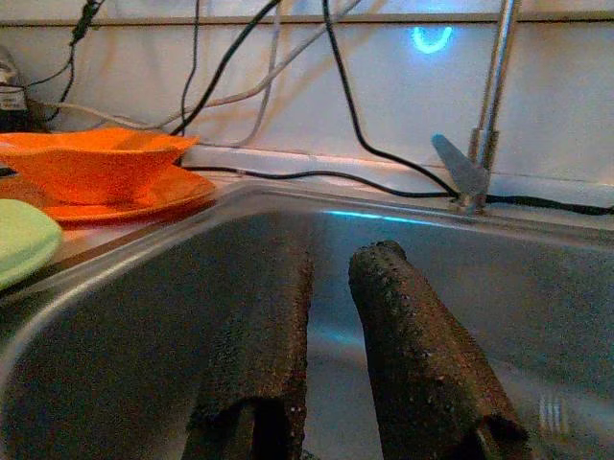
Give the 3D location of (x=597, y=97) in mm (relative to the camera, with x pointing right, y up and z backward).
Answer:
(303, 133, -399)

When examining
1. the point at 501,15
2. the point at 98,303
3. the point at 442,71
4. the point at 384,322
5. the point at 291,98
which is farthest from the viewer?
the point at 291,98

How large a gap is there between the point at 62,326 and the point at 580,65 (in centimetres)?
50.7

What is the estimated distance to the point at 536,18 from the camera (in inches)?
15.23

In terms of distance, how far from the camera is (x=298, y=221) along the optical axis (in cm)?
42.3

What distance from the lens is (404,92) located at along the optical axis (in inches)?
17.86

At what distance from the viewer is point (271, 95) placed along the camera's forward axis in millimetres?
503

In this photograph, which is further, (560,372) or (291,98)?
(291,98)

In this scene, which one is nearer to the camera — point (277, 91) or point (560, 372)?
point (560, 372)

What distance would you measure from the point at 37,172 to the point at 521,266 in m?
0.46

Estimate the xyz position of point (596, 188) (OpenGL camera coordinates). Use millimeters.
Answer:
(319, 40, -421)

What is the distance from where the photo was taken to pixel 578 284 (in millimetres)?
359

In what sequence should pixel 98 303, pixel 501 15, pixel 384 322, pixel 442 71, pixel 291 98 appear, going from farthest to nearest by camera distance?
pixel 291 98
pixel 442 71
pixel 501 15
pixel 98 303
pixel 384 322

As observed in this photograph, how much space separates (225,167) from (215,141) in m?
0.04

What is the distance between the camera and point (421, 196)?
46.3cm

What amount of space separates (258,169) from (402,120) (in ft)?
0.67

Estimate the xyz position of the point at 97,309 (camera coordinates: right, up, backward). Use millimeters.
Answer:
(-130, -53, -238)

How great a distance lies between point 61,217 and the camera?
0.31m

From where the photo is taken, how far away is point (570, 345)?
37.2cm

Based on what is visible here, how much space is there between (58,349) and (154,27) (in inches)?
19.04

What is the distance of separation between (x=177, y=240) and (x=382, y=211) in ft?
0.71

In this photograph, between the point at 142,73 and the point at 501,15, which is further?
the point at 142,73

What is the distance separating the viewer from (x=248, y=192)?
0.46m
